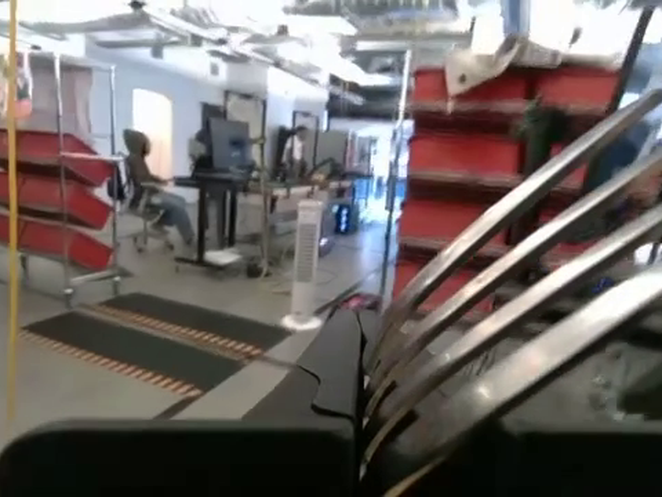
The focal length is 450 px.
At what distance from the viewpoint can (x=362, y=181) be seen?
5300mm

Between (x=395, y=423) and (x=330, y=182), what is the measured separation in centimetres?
516.7

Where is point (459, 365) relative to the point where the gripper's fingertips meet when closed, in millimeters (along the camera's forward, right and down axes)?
(-40, 12, -2)

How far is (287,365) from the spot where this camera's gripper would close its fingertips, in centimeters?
258.1

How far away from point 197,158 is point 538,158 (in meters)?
3.383

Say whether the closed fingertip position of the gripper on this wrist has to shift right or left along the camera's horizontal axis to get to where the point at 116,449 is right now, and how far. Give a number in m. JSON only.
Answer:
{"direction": "left", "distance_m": 0.025}

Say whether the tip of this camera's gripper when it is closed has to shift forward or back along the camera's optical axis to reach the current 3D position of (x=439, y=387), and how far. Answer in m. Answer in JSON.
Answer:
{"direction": "back", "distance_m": 0.043}

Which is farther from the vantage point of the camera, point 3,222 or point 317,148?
point 317,148

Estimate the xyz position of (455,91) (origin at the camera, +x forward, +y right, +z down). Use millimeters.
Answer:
(2043, 566, -711)

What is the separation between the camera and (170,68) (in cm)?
450.7

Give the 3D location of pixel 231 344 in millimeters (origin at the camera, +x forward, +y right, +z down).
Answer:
(2785, -628, 601)

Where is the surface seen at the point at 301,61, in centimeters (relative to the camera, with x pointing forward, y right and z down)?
(483.5, -32.4, -202.0)

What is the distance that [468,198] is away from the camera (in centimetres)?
222.9

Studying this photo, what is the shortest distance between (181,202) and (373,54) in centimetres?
260.5

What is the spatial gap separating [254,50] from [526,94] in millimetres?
3426

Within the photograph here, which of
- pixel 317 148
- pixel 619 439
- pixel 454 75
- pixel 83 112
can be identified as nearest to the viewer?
pixel 619 439

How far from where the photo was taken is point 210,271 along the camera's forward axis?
418.7 cm

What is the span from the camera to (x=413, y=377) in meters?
0.071

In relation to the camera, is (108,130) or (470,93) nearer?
(470,93)

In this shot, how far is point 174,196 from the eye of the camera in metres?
4.086

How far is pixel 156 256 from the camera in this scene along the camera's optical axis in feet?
14.696

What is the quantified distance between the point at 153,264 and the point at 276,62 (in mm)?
2471

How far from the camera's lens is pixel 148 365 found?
7.989 ft

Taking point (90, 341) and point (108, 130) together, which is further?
point (108, 130)

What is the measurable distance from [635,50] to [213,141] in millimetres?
3509

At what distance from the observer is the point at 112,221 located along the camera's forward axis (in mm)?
3371

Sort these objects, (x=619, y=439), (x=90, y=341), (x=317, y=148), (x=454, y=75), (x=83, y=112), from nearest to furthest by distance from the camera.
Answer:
(x=619, y=439) → (x=454, y=75) → (x=90, y=341) → (x=83, y=112) → (x=317, y=148)
